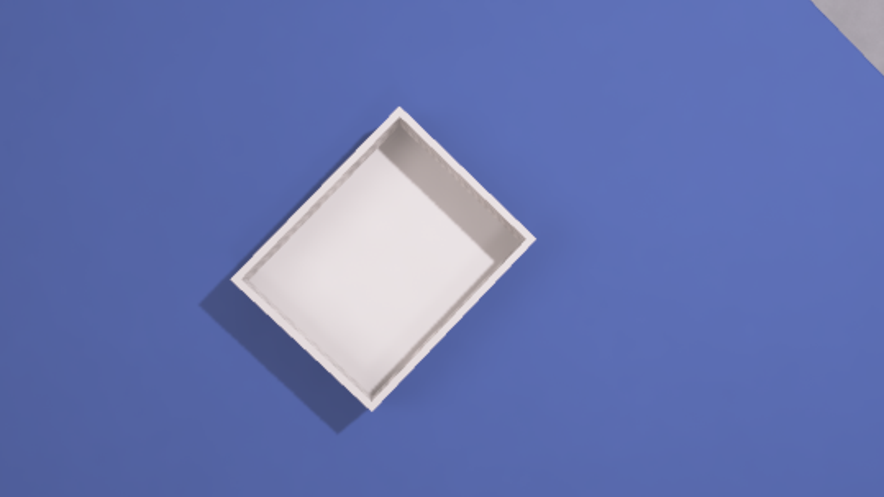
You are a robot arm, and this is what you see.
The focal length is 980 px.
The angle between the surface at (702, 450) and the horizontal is 0 degrees.
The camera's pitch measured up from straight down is 4 degrees.
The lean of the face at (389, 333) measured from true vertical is 90 degrees.
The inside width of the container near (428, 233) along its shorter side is 3.2 inches.
